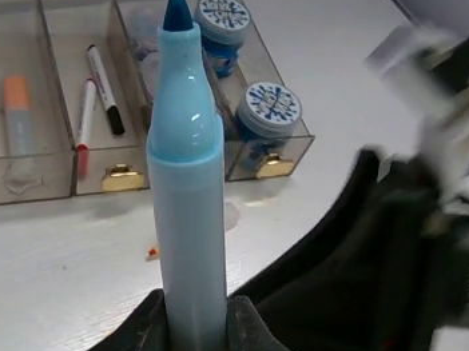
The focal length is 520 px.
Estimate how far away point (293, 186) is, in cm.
57.2
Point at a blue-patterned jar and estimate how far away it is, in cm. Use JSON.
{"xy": [222, 15], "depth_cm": 57.2}
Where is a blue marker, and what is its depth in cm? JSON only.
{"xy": [186, 131], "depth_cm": 9.2}
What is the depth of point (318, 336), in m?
0.235
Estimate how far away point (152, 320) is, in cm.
11.7
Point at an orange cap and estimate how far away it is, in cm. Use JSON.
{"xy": [14, 84], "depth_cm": 51.2}
